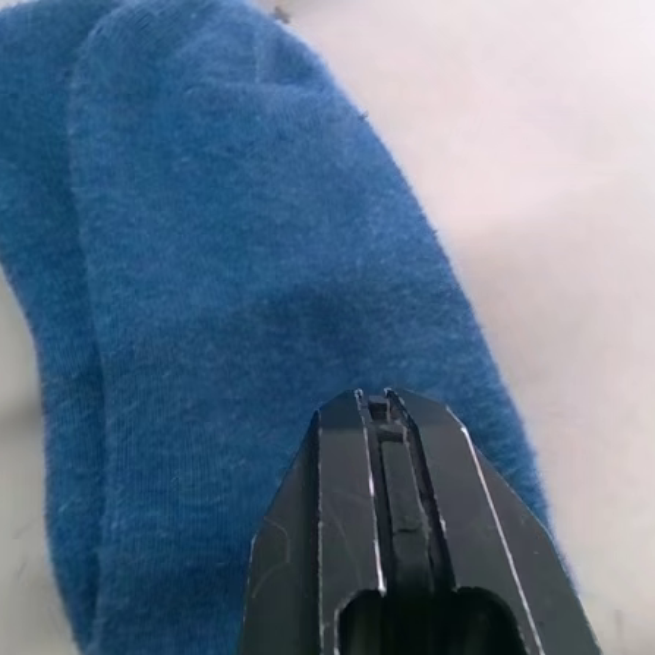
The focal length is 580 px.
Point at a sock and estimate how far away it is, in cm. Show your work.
Location: (268, 267)
Endpoints: (100, 355), (481, 336)
Size in the image = √((481 - 100)² + (355 - 336)²) = 381 px
Real size ≈ 7.0 cm
Distance = focal length · real size / size in the image = 580 · 7.0 / 381 = 10.7 cm
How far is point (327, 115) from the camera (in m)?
0.13
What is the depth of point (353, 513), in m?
0.06
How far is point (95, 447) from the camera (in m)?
0.10
